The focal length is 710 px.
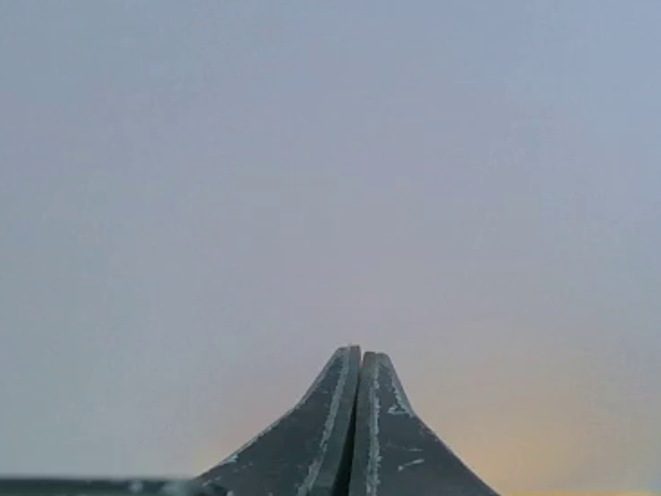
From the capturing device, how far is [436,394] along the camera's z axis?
1.359 ft

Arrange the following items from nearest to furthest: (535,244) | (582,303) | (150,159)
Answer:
1. (150,159)
2. (535,244)
3. (582,303)

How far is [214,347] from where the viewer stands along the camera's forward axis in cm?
36.1

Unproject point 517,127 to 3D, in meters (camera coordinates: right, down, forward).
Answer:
(0.087, -0.056, 0.324)

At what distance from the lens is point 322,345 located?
37.7cm

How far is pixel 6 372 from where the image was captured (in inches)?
13.49

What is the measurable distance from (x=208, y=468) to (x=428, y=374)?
0.456 feet

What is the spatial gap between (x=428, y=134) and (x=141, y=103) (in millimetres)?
122

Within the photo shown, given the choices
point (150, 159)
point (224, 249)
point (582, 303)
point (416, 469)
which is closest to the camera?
point (416, 469)

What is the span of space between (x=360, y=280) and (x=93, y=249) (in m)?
0.13

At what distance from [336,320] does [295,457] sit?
28.1 centimetres

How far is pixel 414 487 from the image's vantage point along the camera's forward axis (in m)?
0.08

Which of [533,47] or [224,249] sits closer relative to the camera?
[533,47]

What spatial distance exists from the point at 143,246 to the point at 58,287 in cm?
4.2

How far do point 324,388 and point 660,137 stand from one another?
29.1 cm

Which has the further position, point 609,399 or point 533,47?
point 609,399

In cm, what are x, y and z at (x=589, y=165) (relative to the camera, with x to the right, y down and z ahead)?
(12.9, -4.1, 34.5)

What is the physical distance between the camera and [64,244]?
0.31 m

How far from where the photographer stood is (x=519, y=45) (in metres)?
0.30

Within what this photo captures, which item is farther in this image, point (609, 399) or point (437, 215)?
point (609, 399)

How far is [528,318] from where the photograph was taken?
0.40 meters

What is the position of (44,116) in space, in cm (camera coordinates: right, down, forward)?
(-10.8, -4.9, 27.9)

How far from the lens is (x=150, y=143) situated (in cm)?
29.4
